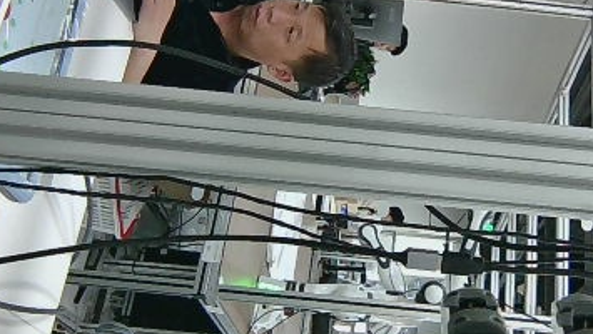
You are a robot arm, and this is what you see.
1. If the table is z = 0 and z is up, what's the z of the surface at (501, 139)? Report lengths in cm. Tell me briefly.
It's 27.9 centimetres up.
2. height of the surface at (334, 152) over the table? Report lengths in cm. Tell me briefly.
It's 16.3 centimetres up.
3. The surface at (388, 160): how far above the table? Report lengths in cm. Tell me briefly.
Its height is 20.1 centimetres.
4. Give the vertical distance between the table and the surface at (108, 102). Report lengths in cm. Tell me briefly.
Its height is 0.0 centimetres.
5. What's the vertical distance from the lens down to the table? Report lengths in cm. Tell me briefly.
The camera is at 23.8 centimetres.
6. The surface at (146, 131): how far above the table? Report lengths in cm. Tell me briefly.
Its height is 3.3 centimetres.
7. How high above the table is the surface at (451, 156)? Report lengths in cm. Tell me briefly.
It's 24.5 centimetres up.
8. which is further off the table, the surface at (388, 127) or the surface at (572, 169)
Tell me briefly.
The surface at (572, 169) is higher.
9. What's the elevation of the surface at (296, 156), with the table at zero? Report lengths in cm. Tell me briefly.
Its height is 13.8 centimetres.
